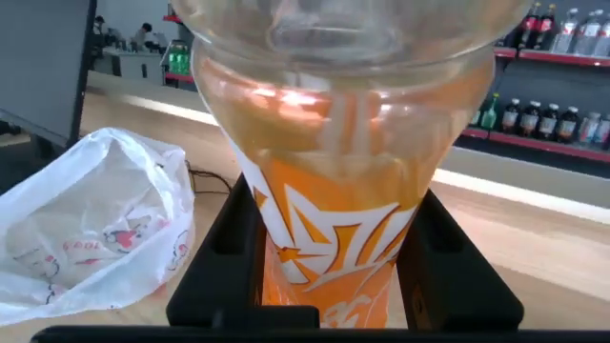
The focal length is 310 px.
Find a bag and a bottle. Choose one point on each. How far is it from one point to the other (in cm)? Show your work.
Bag: pixel (98, 229), depth ≈ 50.0 cm
Bottle: pixel (511, 114), depth ≈ 160.4 cm
Difference across the image ≈ 146.5 cm
Depth difference = 160.4 - 50.0 = 110.4 cm
Straight-line distance = √(difference across the image² + depth difference²) = √(146.5² + 110.4²) = 183.4 cm
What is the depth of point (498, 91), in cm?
176.8
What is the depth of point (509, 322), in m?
0.064
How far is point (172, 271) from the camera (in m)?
0.416
